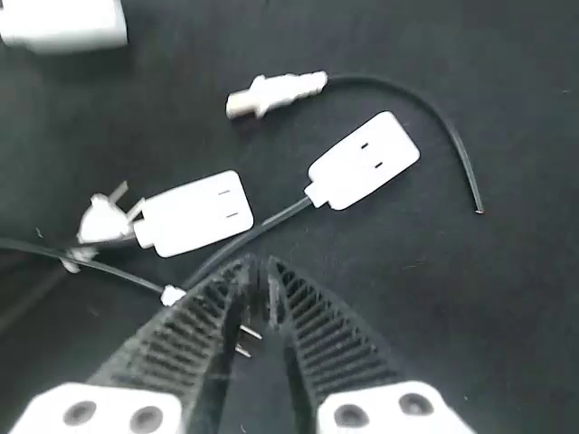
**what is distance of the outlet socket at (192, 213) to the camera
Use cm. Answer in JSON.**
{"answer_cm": 19.7}

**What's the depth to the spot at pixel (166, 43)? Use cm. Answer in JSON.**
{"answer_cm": 21.9}

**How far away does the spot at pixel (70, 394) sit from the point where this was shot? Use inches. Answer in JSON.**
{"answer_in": 3.0}

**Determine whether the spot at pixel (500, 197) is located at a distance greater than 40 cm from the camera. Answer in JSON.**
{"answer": false}

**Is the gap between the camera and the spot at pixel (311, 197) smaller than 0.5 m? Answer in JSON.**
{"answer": true}

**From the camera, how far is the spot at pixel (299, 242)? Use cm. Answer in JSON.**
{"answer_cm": 21.9}

